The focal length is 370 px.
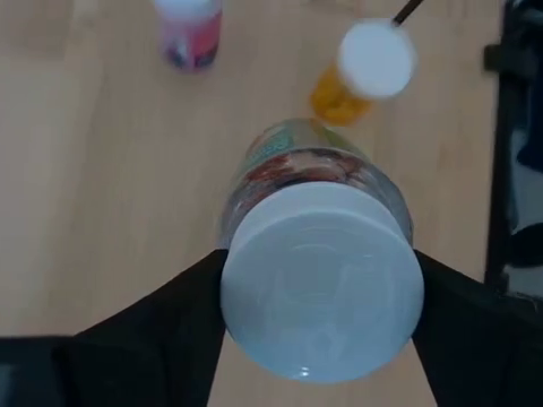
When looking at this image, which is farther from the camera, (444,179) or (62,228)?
(444,179)

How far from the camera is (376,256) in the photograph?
0.08m

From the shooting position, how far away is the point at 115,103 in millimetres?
246

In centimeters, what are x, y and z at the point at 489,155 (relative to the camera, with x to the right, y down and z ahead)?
(21.0, -4.6, 34.5)

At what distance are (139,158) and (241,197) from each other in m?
0.16

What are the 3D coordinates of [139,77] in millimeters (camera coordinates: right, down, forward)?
(-89, -85, 250)

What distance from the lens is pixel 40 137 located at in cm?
27.4

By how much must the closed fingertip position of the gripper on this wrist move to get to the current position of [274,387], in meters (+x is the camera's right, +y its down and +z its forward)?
(-0.012, 0.105, 0.139)

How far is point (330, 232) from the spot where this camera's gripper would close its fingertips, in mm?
30

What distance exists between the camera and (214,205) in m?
0.25

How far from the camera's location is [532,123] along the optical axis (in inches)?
29.86

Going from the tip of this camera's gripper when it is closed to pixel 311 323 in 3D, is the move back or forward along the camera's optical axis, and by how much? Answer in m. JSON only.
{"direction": "back", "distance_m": 0.022}

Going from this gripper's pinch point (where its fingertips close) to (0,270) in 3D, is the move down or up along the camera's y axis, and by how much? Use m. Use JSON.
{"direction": "down", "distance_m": 0.027}

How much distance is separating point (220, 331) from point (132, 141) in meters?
0.19

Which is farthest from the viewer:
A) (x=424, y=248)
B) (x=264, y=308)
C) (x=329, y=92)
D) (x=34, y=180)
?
(x=424, y=248)

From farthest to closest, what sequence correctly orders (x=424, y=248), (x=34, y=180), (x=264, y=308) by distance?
(x=424, y=248) > (x=34, y=180) > (x=264, y=308)

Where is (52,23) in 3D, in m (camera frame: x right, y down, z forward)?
(-0.167, -0.138, 0.284)

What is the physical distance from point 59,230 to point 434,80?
346mm

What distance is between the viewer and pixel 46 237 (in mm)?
269

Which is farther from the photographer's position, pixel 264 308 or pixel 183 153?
pixel 183 153

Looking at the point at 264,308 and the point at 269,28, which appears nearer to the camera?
the point at 264,308

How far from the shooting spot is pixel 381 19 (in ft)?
1.10

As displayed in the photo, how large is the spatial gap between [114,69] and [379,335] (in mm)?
241

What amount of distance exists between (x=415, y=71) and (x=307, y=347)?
0.32m

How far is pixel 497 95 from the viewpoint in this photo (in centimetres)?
35.5

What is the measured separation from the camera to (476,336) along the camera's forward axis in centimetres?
6.8
